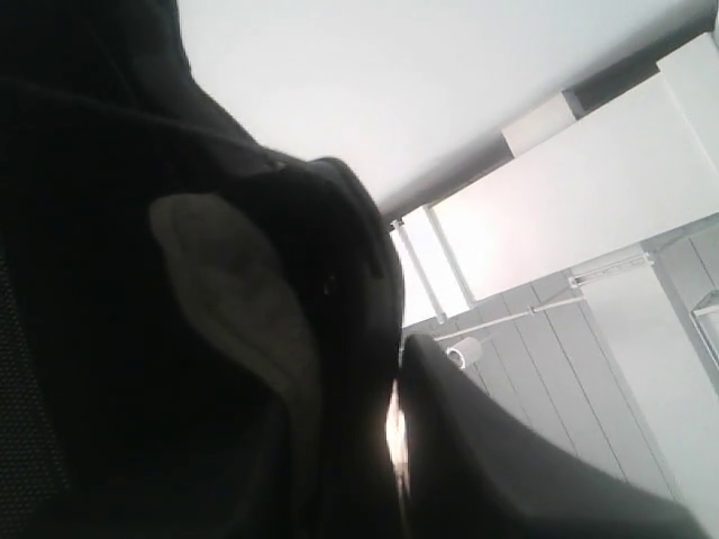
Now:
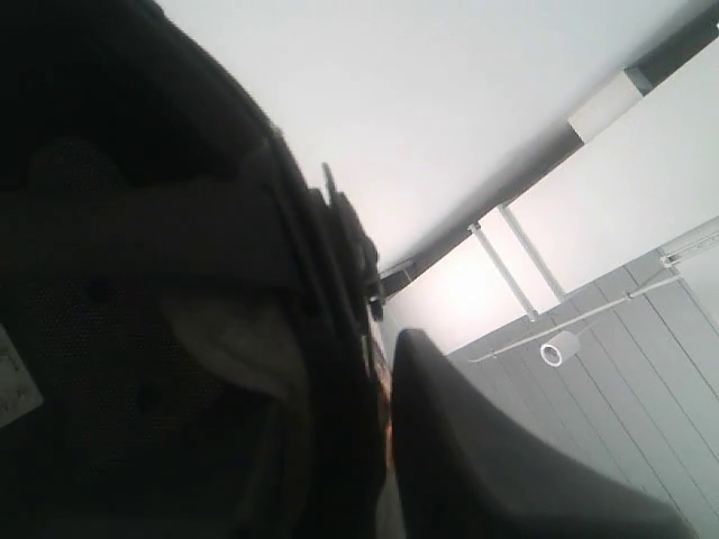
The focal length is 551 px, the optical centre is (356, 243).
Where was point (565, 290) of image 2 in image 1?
[476, 298]
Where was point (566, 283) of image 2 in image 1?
[478, 291]
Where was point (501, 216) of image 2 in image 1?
[425, 216]
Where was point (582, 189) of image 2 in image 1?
[506, 202]
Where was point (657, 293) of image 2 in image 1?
[556, 312]
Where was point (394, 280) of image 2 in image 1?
hidden
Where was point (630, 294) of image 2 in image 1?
[534, 309]
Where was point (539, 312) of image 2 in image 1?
[448, 316]
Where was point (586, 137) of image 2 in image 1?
[517, 151]
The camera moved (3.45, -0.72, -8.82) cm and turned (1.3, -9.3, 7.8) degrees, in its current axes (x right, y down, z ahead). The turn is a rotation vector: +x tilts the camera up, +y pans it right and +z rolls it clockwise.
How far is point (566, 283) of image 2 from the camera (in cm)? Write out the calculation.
In image 1: (478, 291)
Lens distortion: small
Corrected for the turn = (478, 291) rotated by (-1.3, 9.3, -7.8) degrees = (583, 282)
Parallax in x = 583 - 566 = 17 px
Pixels from centre = 583 - 356 = 227 px
Depth = (focal length * move right - pixels from centre * move ahead) / parallax = (551 * 3.45 - 227 * (-8.82)) / 17 = (1900.95 - (-2002.14)) / 17 = 3903.09 / 17 = 229.6 cm
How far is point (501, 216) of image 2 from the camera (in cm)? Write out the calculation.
In image 1: (425, 216)
Lens distortion: small
Corrected for the turn = (425, 216) rotated by (-1.3, 9.3, -7.8) degrees = (514, 212)
Parallax in x = 514 - 501 = 13 px
Pixels from centre = 514 - 356 = 158 px
Depth = (focal length * move right - pixels from centre * move ahead) / parallax = (551 * 3.45 - 158 * (-8.82)) / 13 = (1900.95 - (-1393.56)) / 13 = 3294.51 / 13 = 253.4 cm
